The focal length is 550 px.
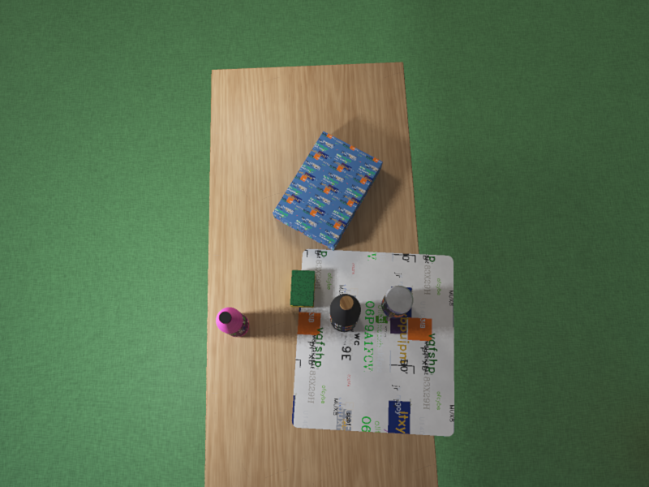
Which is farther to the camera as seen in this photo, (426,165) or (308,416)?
(426,165)

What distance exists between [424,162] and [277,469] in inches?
65.83

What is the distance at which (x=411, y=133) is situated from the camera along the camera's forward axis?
267.0 centimetres

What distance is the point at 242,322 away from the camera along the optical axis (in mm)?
1402

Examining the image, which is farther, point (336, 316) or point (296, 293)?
point (296, 293)

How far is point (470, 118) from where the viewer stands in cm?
268.6

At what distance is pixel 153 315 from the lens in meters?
2.465

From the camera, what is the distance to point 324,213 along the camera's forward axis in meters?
1.527

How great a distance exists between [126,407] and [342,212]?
4.828 ft

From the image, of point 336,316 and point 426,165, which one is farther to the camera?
point 426,165

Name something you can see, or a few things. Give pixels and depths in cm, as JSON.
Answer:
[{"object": "can", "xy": [397, 302], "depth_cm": 140.6}, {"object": "box", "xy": [328, 190], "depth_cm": 154.4}, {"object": "sponge", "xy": [303, 288], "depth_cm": 149.6}, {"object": "bottle", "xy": [232, 322], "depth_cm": 135.4}]

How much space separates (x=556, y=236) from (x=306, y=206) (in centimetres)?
150.7

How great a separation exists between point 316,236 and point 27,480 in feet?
5.836

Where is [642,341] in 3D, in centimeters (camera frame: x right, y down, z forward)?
(139.9, 43.1, 240.5)

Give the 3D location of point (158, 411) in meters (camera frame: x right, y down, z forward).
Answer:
(-0.717, 0.727, 2.360)

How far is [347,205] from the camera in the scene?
5.024ft

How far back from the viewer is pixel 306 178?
5.096 feet

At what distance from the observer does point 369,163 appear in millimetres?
1562
